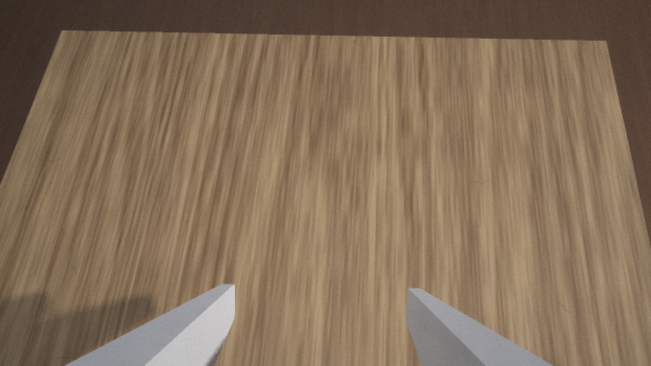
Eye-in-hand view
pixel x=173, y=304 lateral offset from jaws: 10.9 centimeters left
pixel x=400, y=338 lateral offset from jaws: 5.3 centimeters right
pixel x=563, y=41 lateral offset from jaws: 21.1 centimeters right
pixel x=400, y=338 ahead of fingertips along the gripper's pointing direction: 11.6 centimeters
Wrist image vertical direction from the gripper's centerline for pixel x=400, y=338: down
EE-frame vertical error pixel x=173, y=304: 5.6 centimeters down
